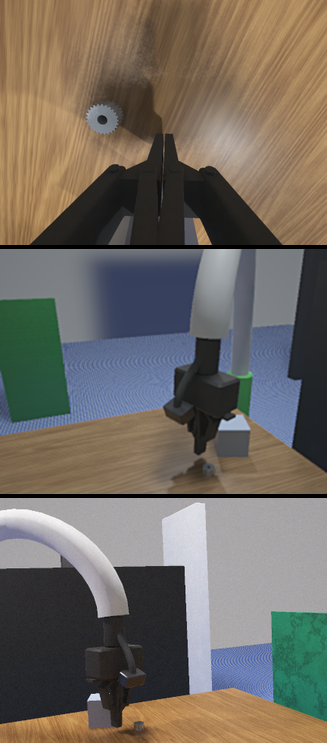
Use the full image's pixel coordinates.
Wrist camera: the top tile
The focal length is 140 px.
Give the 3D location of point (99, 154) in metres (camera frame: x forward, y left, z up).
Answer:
(0.123, 0.055, -0.028)

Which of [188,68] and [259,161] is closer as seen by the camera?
[188,68]

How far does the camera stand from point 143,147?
121 mm

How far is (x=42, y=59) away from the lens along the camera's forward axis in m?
0.10

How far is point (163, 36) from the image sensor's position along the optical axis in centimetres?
9.5

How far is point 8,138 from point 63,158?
44 millimetres

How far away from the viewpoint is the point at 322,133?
0.12 meters

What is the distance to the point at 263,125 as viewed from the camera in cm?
11.6

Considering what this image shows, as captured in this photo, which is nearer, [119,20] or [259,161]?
[119,20]

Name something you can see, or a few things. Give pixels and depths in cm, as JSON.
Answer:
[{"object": "gear", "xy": [102, 120], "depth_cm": 10.4}]

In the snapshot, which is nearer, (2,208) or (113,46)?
(113,46)

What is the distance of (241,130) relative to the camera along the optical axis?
117mm

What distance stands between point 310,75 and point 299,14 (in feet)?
0.14

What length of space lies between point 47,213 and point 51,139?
0.282ft

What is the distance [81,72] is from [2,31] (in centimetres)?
5.2

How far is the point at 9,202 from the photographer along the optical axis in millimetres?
140

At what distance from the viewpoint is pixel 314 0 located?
0.292 ft

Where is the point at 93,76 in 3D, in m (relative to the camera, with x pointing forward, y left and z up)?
(0.102, 0.049, 0.033)
